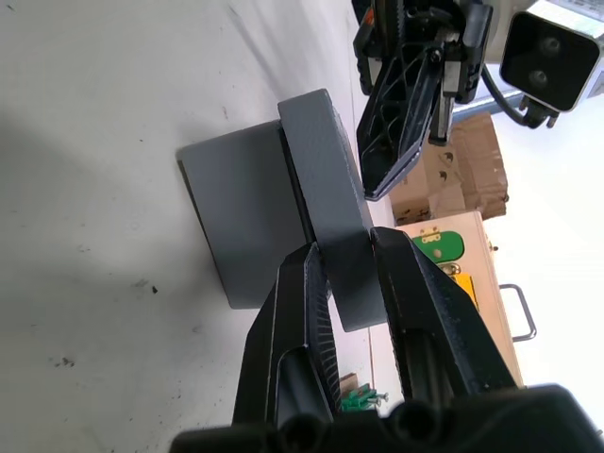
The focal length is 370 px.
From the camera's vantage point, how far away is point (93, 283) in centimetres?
9.0

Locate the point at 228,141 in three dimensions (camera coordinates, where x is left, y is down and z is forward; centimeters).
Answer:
(2.4, -2.7, 11.8)

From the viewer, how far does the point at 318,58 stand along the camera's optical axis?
34.0 centimetres

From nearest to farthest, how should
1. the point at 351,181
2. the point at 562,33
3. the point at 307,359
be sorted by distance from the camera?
the point at 307,359 < the point at 351,181 < the point at 562,33

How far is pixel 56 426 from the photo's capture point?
3.07 inches

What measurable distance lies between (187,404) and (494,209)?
2.242ft

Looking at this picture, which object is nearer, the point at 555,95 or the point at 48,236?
the point at 48,236

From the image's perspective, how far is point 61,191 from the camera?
87 mm

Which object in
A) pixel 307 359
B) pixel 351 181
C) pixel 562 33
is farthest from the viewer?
pixel 562 33

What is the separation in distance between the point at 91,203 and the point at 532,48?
0.186 m

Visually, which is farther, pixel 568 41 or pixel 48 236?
pixel 568 41

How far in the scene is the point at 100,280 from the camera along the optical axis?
0.092 m

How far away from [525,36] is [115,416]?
0.684 ft

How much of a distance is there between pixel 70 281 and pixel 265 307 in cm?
4.7

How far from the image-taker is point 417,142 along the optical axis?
0.515ft

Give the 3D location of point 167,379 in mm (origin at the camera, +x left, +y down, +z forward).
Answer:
(39, 44, 106)

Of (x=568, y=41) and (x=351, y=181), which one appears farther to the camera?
(x=568, y=41)

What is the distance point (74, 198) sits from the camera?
3.51 inches

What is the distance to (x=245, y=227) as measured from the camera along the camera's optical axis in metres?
0.122

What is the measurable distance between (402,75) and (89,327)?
15.1cm

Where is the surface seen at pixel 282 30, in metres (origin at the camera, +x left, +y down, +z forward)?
(0.016, -0.141, 0.263)

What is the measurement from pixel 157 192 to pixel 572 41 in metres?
0.174

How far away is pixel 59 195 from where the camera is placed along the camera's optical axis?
86 mm
